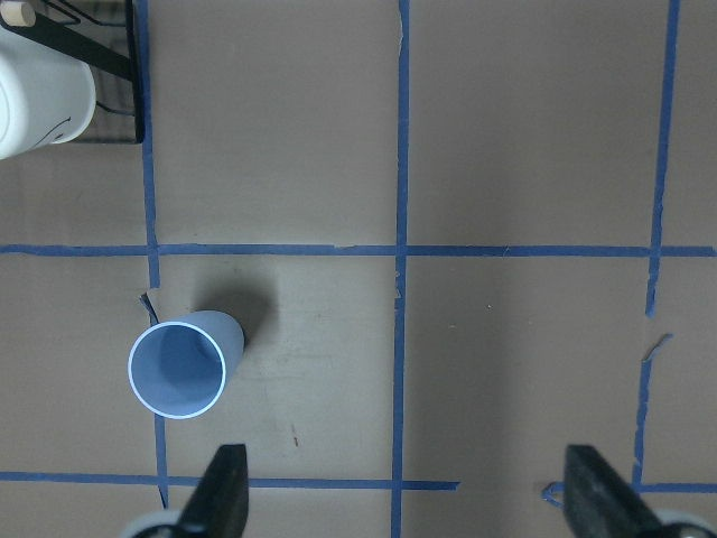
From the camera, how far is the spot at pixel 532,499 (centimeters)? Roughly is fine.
About 52 centimeters
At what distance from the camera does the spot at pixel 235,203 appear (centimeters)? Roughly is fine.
About 50 centimeters
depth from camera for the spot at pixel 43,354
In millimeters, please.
About 520 millimeters
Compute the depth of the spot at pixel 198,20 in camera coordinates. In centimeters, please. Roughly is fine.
About 48 centimeters
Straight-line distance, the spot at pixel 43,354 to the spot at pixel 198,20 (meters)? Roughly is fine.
About 0.36 meters
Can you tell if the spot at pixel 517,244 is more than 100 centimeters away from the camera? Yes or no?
No
